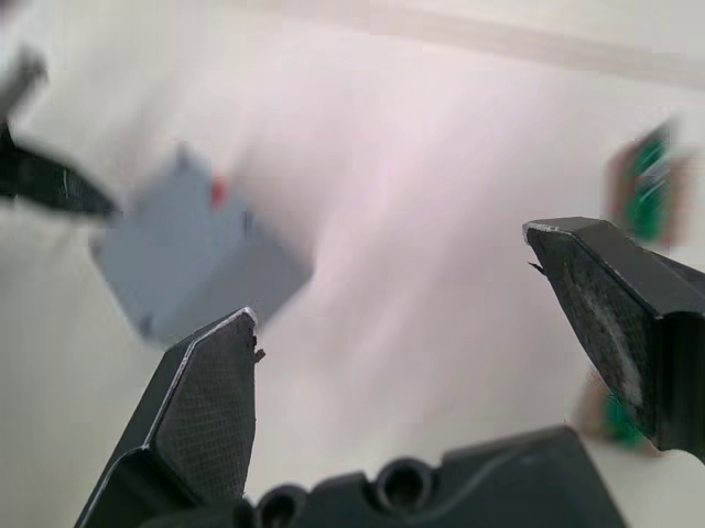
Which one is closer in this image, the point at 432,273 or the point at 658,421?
the point at 658,421

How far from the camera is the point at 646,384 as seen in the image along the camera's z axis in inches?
2.63

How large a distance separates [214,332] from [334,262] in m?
0.103

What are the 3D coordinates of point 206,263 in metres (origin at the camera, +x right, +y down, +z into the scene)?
(-0.055, 0.001, 0.164)

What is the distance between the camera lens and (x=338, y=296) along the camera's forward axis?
0.181m

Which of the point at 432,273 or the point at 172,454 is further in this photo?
the point at 432,273

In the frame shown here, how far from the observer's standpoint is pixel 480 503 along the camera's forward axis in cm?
4.6

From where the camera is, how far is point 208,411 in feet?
0.250

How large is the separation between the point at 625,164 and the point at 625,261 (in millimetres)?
135

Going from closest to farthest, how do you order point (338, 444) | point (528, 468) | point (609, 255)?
1. point (528, 468)
2. point (609, 255)
3. point (338, 444)

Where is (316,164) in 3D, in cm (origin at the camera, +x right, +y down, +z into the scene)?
(-1.7, -4.7, 21.3)

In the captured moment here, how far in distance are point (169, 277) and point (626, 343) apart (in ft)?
0.491

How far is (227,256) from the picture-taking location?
164 millimetres

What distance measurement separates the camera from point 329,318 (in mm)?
177

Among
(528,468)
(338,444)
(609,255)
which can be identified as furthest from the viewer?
(338,444)

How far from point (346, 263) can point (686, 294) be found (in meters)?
0.136

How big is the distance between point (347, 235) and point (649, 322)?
14.0 centimetres

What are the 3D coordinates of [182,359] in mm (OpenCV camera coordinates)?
(-31, 18, 78)

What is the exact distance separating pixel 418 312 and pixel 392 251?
30 mm

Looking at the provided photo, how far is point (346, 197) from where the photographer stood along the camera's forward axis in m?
0.202

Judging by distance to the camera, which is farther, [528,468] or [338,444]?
[338,444]

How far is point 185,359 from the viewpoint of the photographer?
0.255ft

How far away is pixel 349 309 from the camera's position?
0.178 meters
